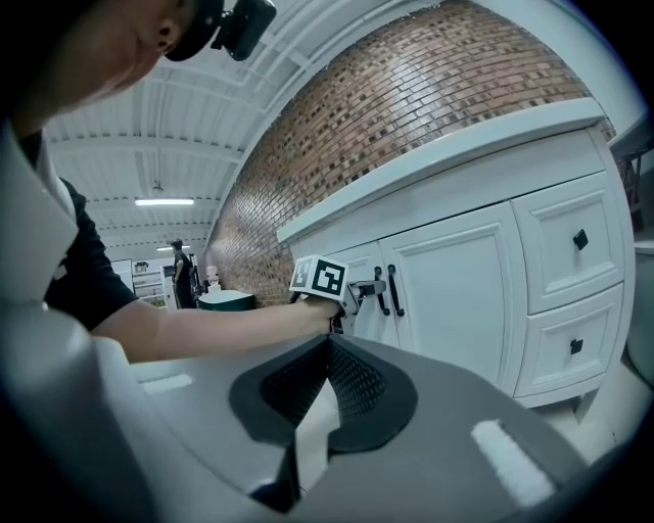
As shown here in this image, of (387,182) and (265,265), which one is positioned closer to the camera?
(387,182)

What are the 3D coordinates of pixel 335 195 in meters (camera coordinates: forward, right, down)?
(0.375, 0.018, -0.163)

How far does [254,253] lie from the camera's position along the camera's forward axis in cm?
186.0

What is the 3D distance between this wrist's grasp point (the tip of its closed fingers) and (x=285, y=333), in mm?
140

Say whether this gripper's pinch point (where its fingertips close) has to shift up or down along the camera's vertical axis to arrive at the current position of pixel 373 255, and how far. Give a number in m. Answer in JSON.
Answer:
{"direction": "up", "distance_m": 0.063}

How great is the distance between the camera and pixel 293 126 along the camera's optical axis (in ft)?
3.773

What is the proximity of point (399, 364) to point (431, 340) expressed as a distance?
1.055 ft

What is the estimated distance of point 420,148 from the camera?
235 mm

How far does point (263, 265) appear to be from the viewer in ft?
5.710

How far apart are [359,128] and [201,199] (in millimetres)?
3761

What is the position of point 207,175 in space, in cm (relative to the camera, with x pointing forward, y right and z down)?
(224.9, -226.2, -159.1)

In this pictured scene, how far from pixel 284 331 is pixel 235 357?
6.42 inches

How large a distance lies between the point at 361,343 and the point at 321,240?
0.402 meters

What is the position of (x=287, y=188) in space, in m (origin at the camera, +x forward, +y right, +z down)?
(1.285, -0.364, -0.639)

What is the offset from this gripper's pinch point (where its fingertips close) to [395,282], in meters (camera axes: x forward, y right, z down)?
(0.223, 0.159, -0.002)

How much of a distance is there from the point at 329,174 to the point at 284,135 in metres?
0.830

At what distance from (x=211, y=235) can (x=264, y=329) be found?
5.076 meters

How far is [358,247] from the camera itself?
39.7cm

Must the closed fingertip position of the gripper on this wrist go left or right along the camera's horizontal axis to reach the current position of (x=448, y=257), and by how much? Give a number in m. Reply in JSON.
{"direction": "right", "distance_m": 0.245}

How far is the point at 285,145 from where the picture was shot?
1.250 metres

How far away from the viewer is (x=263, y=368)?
62 millimetres

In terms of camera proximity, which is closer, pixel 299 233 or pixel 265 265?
pixel 299 233

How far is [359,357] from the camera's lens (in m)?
0.076

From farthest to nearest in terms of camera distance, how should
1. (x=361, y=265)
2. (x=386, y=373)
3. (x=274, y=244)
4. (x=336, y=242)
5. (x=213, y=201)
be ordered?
1. (x=213, y=201)
2. (x=274, y=244)
3. (x=336, y=242)
4. (x=361, y=265)
5. (x=386, y=373)

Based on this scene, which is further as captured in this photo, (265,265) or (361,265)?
(265,265)

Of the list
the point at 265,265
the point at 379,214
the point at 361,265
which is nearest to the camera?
the point at 379,214

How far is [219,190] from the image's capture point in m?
2.762
